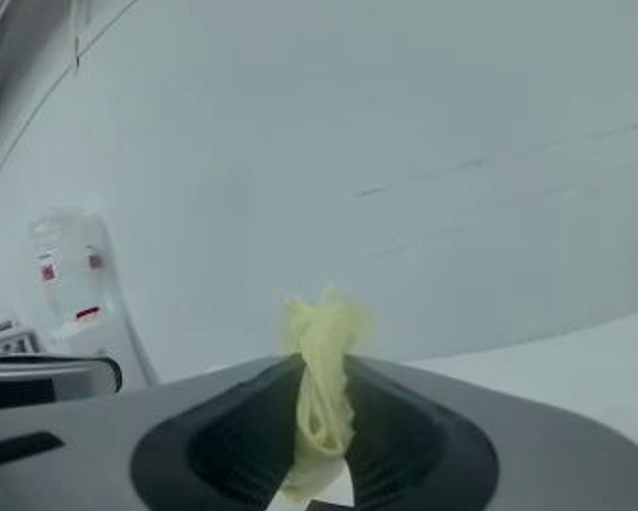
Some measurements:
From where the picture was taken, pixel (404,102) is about 59.4 cm away.
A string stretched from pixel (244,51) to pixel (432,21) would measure 53.8 cm.
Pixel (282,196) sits 75.6 cm from the camera.
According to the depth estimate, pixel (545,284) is 57.1 cm from the camera.
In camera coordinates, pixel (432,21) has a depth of 51.9 cm.
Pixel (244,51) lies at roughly 70.0 cm from the camera.
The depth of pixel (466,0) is 47.5 cm.
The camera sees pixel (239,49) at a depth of 70.4 cm.
